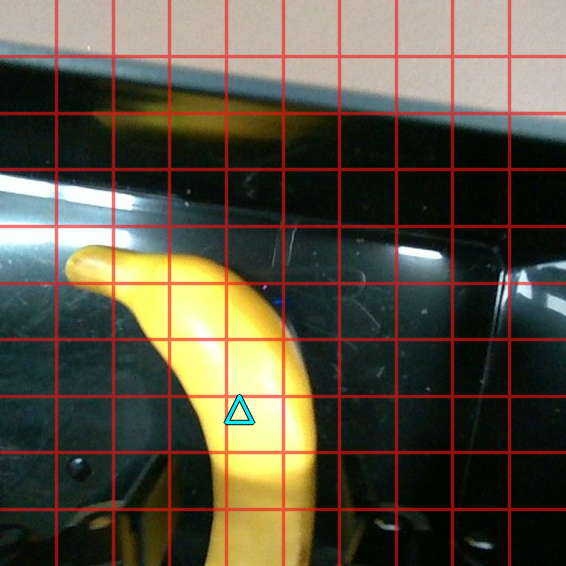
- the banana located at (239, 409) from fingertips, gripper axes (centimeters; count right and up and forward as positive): [-0.4, +3.6, -1.9]
